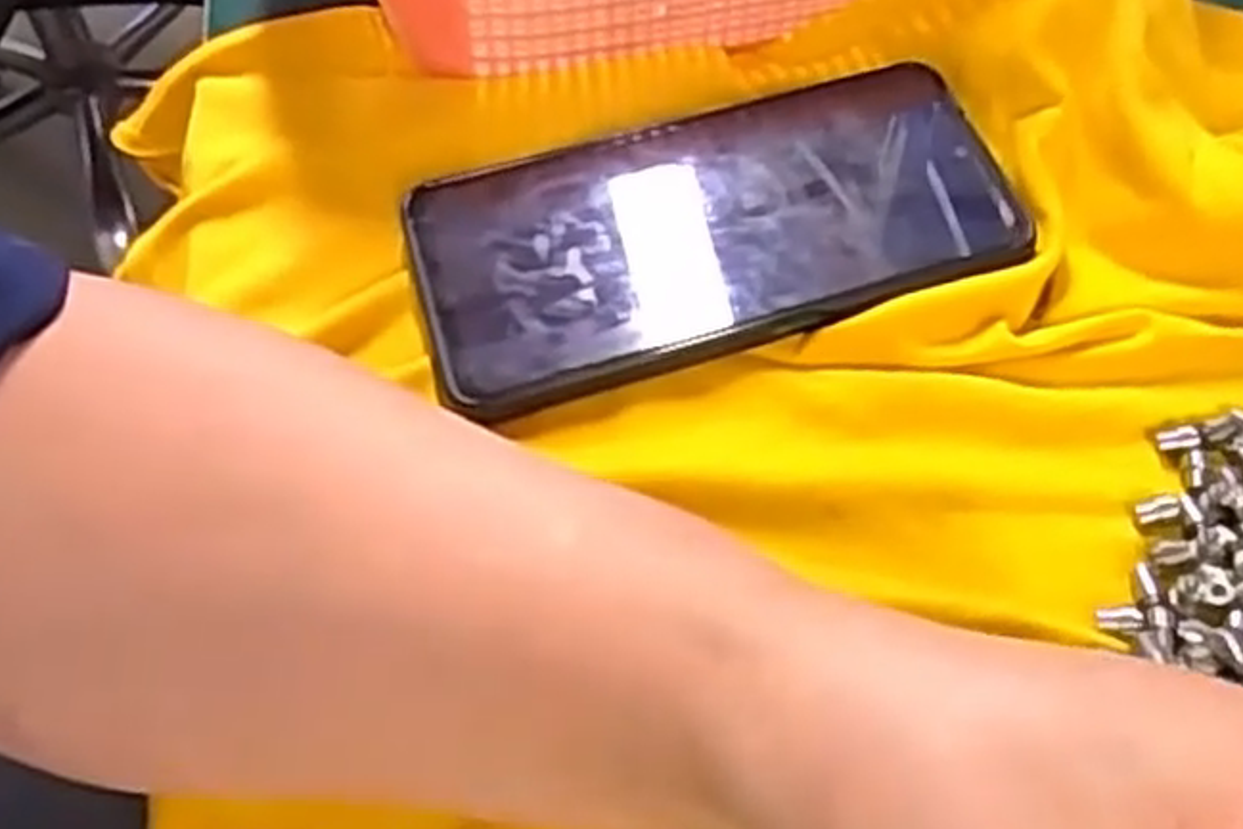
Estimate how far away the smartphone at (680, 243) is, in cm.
35.3
